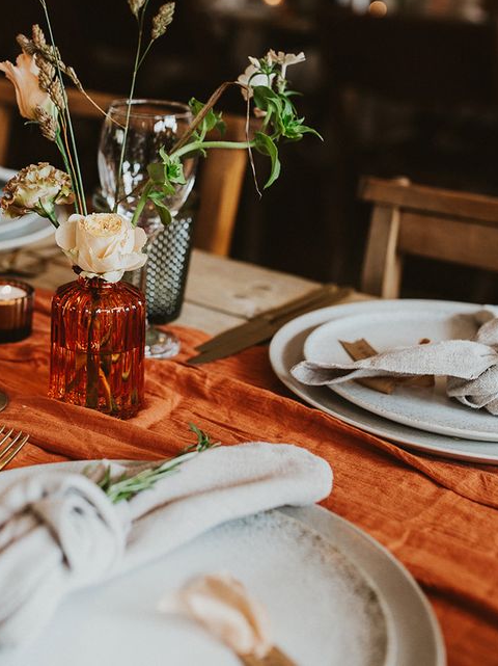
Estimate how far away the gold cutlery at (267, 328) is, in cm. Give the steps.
Edges: (189, 365), (341, 286)
Physical span: about 18.0 cm
Span in pixels = sqrt((341 - 189)^2 + (365 - 286)^2) = 171 px
Focal length: about 970 px
Depth = focal length * physical span / span in pixels = 970 * 18.0 / 171 = 102.1 cm
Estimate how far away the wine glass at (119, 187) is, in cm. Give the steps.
Edges: (148, 99), (148, 358)
Physical span: about 25.8 cm
Span in pixels = 358 - 99 = 259 px
Depth = focal length * physical span / span in pixels = 970 * 25.8 / 259 = 96.6 cm
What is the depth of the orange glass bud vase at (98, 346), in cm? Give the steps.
Edges: (98, 277), (99, 412)
Physical span: about 11.4 cm
Span in pixels = sqrt((99 - 98)^2 + (412 - 277)^2) = 135 px
Depth = focal length * physical span / span in pixels = 970 * 11.4 / 135 = 81.9 cm
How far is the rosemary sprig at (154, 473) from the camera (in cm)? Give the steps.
Edges: (103, 490), (210, 437)
Physical span: about 7.7 cm
Span in pixels = sqrt((210 - 103)^2 + (490 - 437)^2) = 119 px
Depth = focal length * physical span / span in pixels = 970 * 7.7 / 119 = 62.8 cm
